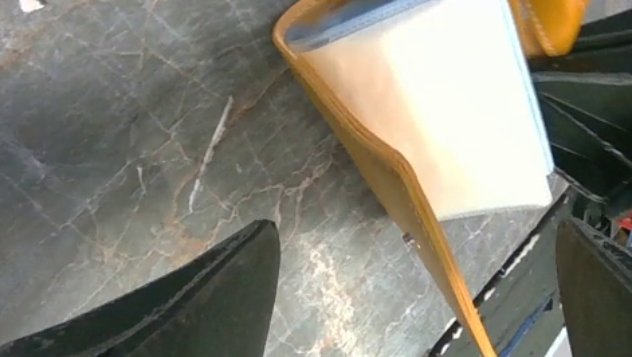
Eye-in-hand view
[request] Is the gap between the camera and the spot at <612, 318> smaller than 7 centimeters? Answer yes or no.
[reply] no
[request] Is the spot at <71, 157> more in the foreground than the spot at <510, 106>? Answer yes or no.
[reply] yes
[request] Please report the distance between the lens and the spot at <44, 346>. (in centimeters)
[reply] 8
